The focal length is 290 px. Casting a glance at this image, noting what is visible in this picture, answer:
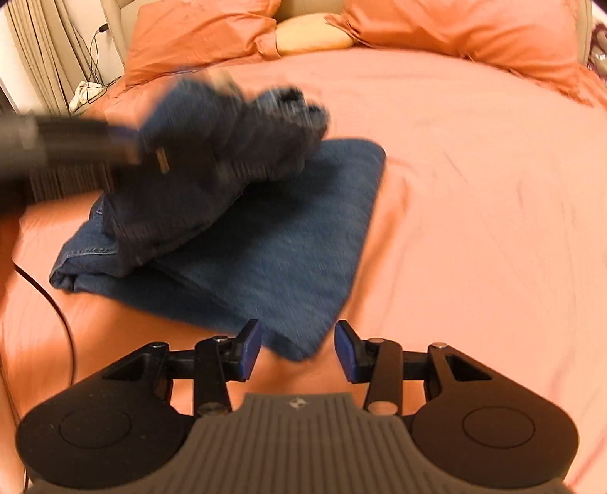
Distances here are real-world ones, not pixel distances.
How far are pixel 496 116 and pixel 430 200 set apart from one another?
245mm

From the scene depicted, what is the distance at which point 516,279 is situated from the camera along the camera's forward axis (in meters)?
0.204

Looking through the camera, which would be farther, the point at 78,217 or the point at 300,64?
the point at 300,64

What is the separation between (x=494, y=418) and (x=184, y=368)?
91 millimetres

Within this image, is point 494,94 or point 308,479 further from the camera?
point 494,94

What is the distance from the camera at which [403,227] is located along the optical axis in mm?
257

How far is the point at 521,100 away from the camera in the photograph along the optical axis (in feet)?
1.201

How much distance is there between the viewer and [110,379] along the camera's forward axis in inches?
2.45

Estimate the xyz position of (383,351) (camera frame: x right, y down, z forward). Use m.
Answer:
(0.026, 0.034, 0.087)

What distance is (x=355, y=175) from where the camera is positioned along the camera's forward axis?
0.270 meters

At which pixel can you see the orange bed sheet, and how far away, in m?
(475, 190), 0.267 m

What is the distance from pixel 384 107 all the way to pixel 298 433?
0.429 meters

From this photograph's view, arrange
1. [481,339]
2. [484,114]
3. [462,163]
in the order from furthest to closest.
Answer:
1. [484,114]
2. [462,163]
3. [481,339]

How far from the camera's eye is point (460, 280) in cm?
21.7

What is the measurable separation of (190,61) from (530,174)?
883 millimetres

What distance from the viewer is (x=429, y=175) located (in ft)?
0.946

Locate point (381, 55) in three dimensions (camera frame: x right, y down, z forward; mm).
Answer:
(176, -433, 523)

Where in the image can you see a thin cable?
(57, 308)

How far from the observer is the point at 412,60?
19.22 inches

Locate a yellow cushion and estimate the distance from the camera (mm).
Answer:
(310, 34), 587 mm
